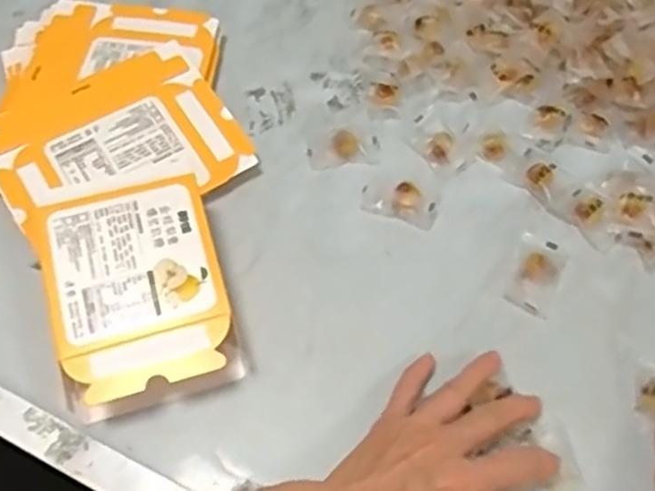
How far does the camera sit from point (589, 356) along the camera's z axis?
0.461 m

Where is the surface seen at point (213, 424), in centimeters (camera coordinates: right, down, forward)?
(-7.1, 11.2, 44.9)

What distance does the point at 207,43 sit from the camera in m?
0.589

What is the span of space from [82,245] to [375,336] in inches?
7.77

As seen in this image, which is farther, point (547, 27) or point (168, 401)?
point (547, 27)

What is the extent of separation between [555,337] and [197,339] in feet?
0.764

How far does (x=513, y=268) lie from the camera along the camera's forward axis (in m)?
0.492

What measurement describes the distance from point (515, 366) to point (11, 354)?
12.75 inches

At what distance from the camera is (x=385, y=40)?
59.8cm

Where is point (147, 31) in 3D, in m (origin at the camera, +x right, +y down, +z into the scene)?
(-0.148, -0.176, 0.589)

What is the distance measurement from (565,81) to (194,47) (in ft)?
0.984

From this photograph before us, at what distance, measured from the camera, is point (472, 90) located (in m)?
0.575

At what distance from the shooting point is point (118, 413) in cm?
44.9

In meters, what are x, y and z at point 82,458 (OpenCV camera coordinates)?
(-0.146, 0.127, 0.431)

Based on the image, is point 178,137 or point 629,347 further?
point 178,137

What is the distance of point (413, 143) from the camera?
21.78 inches

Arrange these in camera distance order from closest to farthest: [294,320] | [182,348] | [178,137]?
[182,348] → [294,320] → [178,137]

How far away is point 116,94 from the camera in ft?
1.816

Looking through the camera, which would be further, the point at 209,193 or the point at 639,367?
the point at 209,193

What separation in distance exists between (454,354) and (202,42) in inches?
12.91

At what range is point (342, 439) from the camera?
0.437 metres

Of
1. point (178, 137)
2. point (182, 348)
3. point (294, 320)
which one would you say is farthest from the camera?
point (178, 137)

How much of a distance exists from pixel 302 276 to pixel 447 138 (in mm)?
159
